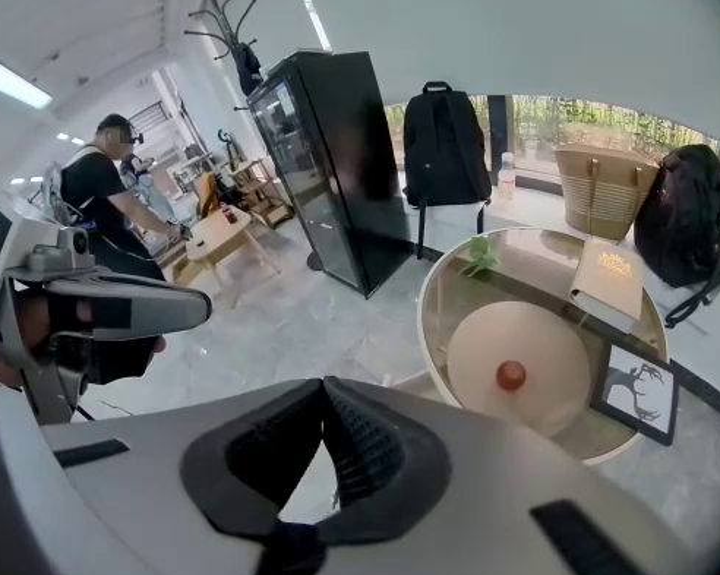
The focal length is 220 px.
direct distance the cabinet at pixel (341, 170)–point (243, 357) = 1.124 meters
direct distance point (281, 65)–point (208, 157) = 3.851 meters
direct distance point (338, 168)–point (432, 199) = 0.438 meters
direct distance point (230, 391)–point (157, 384) = 0.728 meters
depth to point (230, 391) = 1.004 meters
nearer item, point (208, 157) vs the cabinet at pixel (341, 170) = The cabinet at pixel (341, 170)
farthest of point (157, 384) and point (338, 168) = Point (157, 384)
